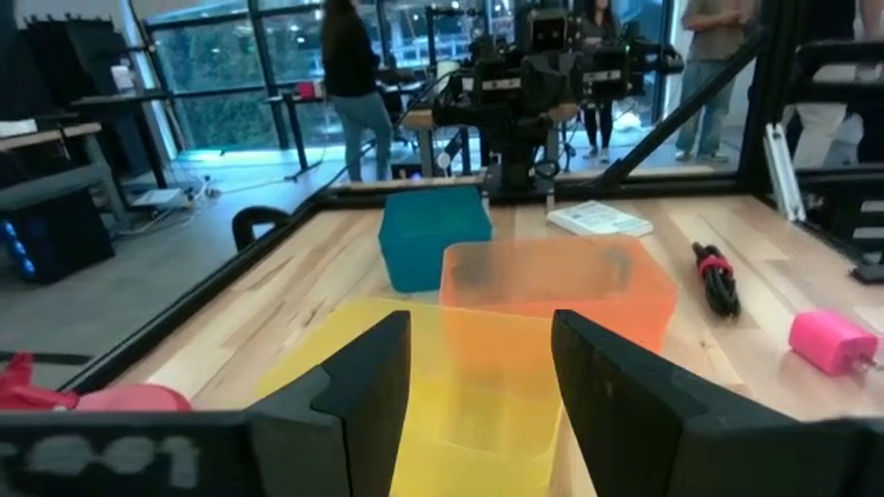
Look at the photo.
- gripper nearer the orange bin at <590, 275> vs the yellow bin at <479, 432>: The yellow bin
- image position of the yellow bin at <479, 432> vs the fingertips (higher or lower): Lower
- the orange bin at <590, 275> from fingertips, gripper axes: 13.2 cm to the right, 11.6 cm down and 31.2 cm forward
